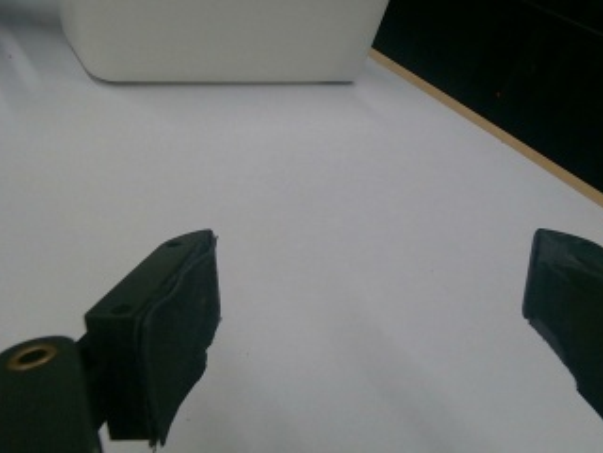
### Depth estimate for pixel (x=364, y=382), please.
17.3 centimetres

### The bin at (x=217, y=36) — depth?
32.7 centimetres

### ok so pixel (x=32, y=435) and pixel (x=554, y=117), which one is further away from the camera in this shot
Pixel (x=554, y=117)

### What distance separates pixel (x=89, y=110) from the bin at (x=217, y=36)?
11.3 centimetres

